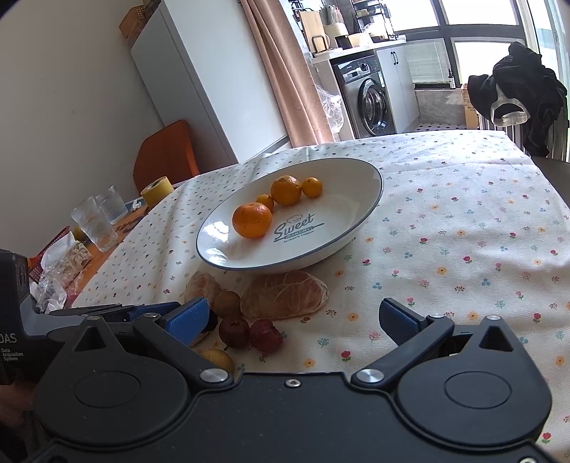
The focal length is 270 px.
Q: width check, the large orange @ (252, 217) vs 2 cm: is it wider
A: yes
Q: The white plate @ (307, 232) — depth?
A: 27.7 cm.
Q: Guess how far the yellow tape roll @ (161, 187) is from the lens.
A: Around 57.7 cm.
Q: Which would the camera see as farther away: the washing machine @ (359, 76) or the large orange @ (252, 217)?
A: The washing machine is more distant.
